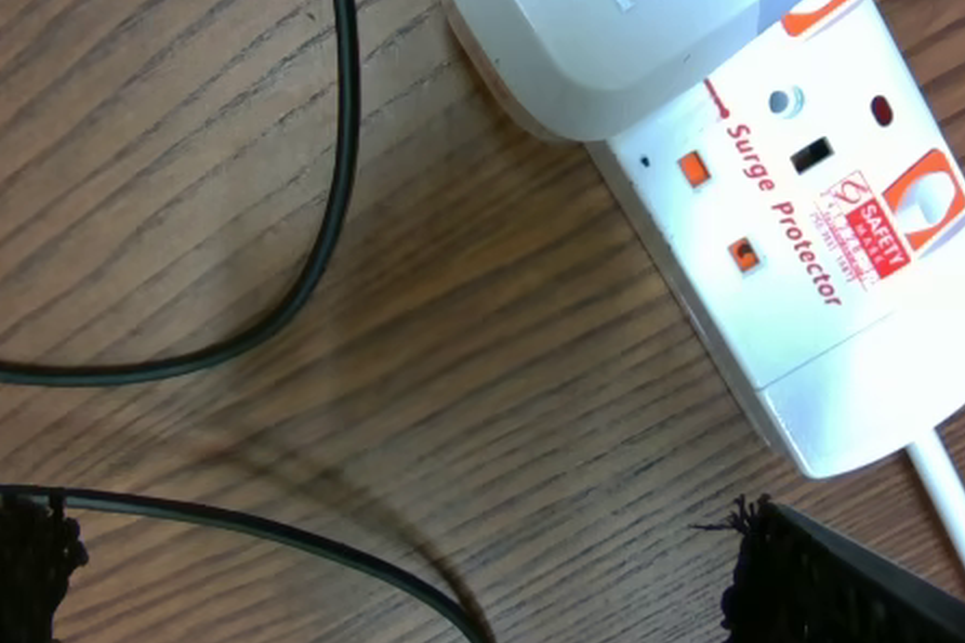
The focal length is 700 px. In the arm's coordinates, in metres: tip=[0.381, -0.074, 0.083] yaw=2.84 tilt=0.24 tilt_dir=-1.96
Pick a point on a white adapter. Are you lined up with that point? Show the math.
White adapter: pixel (669, 27)
Going straight down, the gripper lands at: (401, 347)
Offset right in the picture ≈ 0.042 m
Offset up in the picture ≈ 0.071 m
Picture right, in the arm's axes = (cos(yaw), sin(yaw)) = (cos(2.84), sin(2.84)) = (-0.955, 0.297)
Picture up, in the arm's axes = (-sin(yaw), cos(yaw)) = (-0.297, -0.955)
Move = offset right * picture right + offset up * picture up = 0.042 * (-0.955, 0.297) + 0.071 * (-0.297, -0.955) = (-0.061, -0.055) m
Goal = tip + move = (0.381, -0.074) + (-0.061, -0.055) = (0.320, -0.129) m
Length of the move = sqrt((-0.061)^2 + (-0.055)^2) = 0.082 m
Lined up (within 0.02 m)? 0.082 >= 0.02, so no
